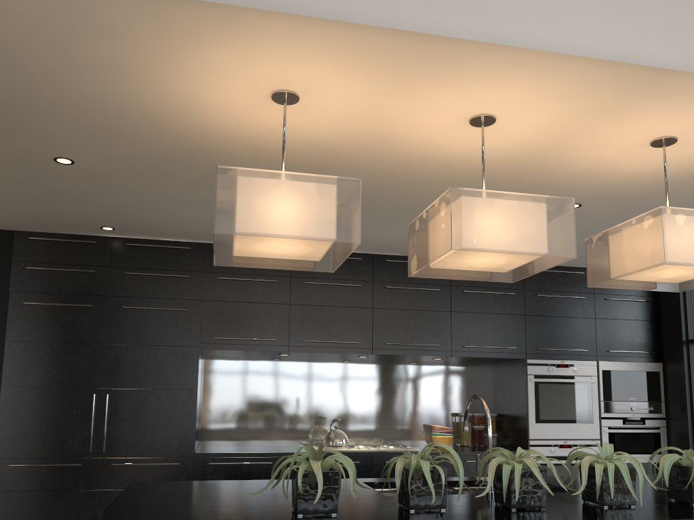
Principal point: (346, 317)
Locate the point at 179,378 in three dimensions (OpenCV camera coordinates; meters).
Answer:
(-1.32, 0.49, 4.74)

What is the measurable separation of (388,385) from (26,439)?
10.2 feet

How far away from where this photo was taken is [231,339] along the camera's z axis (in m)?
4.86

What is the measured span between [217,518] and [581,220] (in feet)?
11.0

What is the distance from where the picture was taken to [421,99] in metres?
2.55

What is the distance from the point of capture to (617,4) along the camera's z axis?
7.51ft

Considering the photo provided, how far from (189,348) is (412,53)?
10.5 feet

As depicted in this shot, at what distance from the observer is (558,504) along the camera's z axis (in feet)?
7.60

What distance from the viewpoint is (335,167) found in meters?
3.32

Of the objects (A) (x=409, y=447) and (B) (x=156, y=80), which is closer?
(B) (x=156, y=80)

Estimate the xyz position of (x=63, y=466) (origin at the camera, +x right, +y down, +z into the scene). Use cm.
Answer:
(-212, 112, 448)

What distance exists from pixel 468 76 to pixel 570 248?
80 centimetres

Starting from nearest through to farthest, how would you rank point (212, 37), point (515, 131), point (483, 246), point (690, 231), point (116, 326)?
point (212, 37) → point (483, 246) → point (690, 231) → point (515, 131) → point (116, 326)

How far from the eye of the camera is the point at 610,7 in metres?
2.28

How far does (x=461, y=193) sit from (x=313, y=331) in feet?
9.25

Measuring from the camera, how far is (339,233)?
2.23 metres

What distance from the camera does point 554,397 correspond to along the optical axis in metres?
5.40

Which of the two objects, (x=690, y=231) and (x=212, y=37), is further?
(x=690, y=231)

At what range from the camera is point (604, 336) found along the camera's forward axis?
220 inches

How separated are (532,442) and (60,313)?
4072 millimetres

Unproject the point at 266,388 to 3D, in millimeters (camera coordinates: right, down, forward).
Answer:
(-745, 666, 5552)

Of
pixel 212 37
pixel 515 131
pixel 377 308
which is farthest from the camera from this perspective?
pixel 377 308

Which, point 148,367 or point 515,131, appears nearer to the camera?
point 515,131
